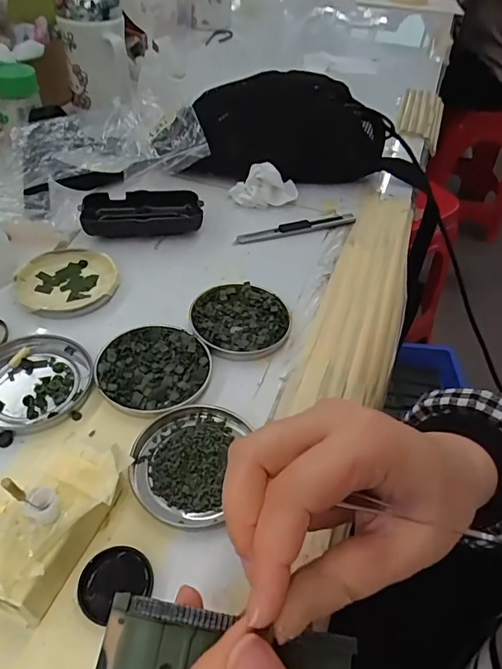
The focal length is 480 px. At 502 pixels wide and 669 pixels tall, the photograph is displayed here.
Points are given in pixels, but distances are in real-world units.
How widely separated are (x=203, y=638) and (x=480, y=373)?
5.125 ft

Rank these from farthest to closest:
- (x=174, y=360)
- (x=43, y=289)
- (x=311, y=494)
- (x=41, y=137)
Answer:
(x=41, y=137), (x=43, y=289), (x=174, y=360), (x=311, y=494)

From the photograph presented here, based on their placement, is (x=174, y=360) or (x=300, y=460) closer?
(x=300, y=460)

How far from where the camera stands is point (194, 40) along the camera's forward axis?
0.972 metres

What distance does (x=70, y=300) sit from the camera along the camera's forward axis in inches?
15.13

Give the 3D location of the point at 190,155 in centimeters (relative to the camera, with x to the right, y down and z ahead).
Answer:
(-6.2, -18.5, 49.1)

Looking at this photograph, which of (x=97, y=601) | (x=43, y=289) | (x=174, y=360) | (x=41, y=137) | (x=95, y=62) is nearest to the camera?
(x=97, y=601)

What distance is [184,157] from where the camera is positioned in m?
0.496

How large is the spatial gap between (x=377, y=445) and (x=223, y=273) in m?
0.272

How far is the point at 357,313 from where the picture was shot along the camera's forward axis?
0.401 metres

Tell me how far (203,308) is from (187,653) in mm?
245

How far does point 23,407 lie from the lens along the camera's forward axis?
31.0 centimetres

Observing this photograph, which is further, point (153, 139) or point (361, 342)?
point (153, 139)

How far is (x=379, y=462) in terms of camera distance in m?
0.178

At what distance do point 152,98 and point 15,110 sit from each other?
0.499 feet

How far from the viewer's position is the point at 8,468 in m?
0.278

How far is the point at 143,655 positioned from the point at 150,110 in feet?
1.700

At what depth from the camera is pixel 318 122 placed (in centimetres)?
52.5

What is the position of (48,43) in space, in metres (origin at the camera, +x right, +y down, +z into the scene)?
(-0.239, -0.344, 0.563)

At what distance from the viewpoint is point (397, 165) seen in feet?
1.829

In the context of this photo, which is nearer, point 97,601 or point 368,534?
point 368,534

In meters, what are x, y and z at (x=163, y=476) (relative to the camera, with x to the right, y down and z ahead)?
(-0.052, 0.084, 0.282)

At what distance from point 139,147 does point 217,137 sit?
84 millimetres
